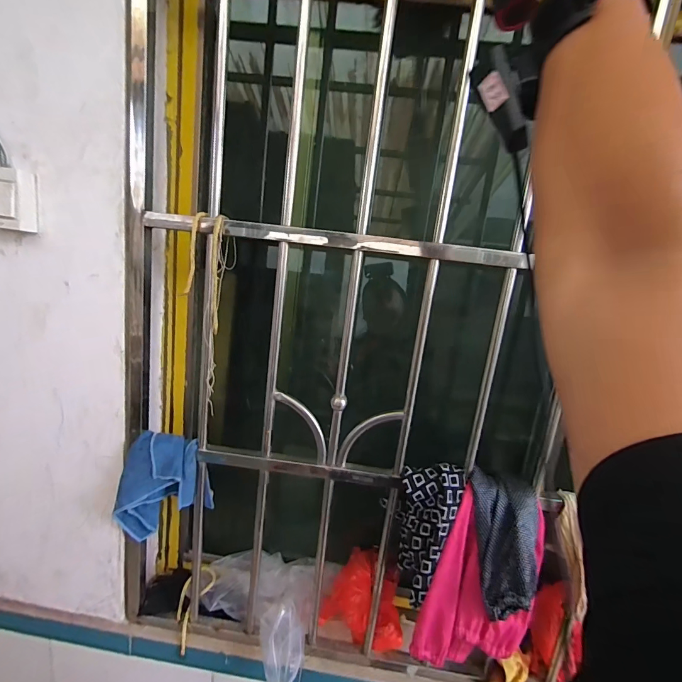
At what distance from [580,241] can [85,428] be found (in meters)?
0.751

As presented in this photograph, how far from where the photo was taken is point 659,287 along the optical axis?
168 millimetres

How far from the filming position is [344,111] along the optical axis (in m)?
0.974

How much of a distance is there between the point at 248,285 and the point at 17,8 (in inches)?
20.01

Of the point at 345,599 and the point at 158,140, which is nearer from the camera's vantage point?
the point at 158,140

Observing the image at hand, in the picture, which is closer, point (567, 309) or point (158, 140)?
point (567, 309)

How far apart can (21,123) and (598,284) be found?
0.749 metres

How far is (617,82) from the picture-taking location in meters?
0.188

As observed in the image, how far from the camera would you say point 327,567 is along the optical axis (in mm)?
757

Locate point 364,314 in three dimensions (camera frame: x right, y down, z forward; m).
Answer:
(0.091, -0.101, 1.365)

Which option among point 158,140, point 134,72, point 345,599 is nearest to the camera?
point 134,72

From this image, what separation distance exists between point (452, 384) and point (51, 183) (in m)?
0.783

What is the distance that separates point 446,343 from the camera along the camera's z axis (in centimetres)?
75.4

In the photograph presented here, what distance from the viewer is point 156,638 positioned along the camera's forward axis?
67.9 cm

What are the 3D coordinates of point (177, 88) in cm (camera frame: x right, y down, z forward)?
(-27.3, -42.1, 59.0)

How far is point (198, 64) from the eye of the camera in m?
0.584

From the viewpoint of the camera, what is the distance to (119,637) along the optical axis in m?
0.687

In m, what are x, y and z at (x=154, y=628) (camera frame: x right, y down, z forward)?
(-0.360, 0.554, 0.682)

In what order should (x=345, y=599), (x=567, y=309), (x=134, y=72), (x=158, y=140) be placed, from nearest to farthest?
(x=567, y=309), (x=134, y=72), (x=158, y=140), (x=345, y=599)

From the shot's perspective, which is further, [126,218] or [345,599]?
[345,599]

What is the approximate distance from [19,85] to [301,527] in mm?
970

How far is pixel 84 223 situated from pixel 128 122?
0.160 meters

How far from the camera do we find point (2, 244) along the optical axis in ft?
1.835
